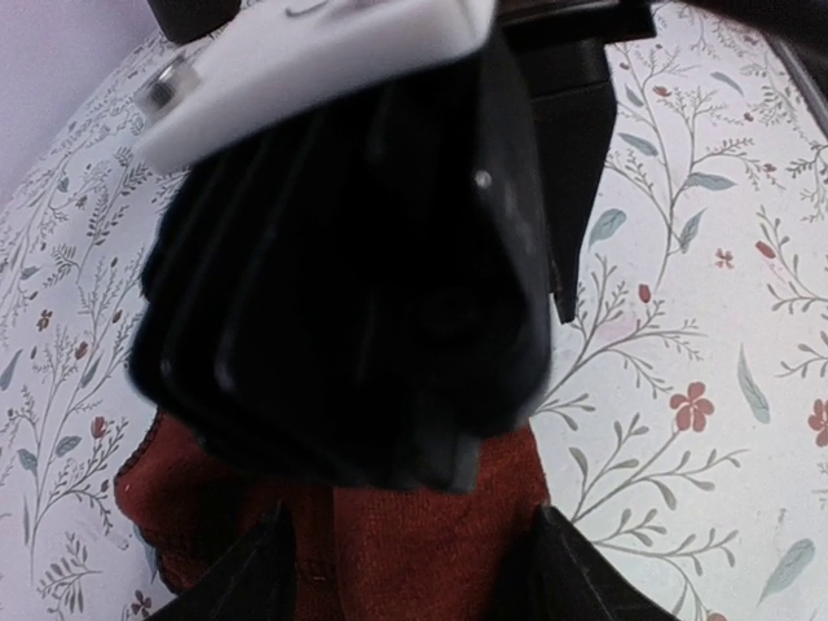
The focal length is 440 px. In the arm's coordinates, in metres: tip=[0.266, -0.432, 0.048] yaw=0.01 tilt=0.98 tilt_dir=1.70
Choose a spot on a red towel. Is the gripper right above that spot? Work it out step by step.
Red towel: at (381, 555)
Going straight down, the gripper lands at: (415, 527)
Error right in the picture ≈ -0.008 m
Error up in the picture ≈ -0.008 m
Picture right, in the arm's axes = (cos(yaw), sin(yaw)) = (cos(0.01), sin(0.01)) = (1.000, 0.010)
Picture up, in the arm's axes = (-sin(yaw), cos(yaw)) = (-0.010, 1.000)
Move = error right · picture right + error up · picture up = -0.008 · (1.000, 0.010) + (-0.008) · (-0.010, 1.000) = (-0.008, -0.008) m
Target = tip + move = (0.266, -0.432) + (-0.008, -0.008) = (0.258, -0.440) m
Length of the move = √((-0.008)² + (-0.008)²) = 0.011 m
Lined up (within 0.02 m)? 0.011 < 0.02, so yes
